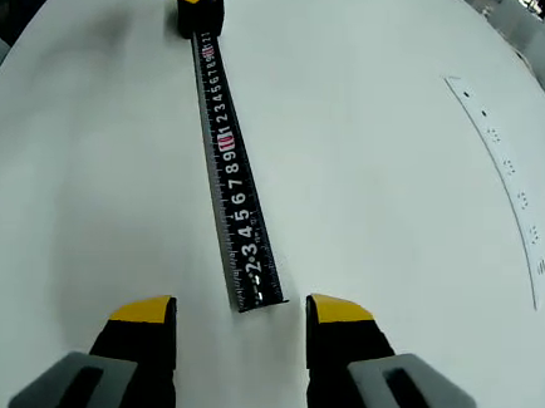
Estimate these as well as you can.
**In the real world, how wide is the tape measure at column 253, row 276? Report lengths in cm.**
2.4 cm

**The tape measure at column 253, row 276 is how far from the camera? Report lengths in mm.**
127 mm

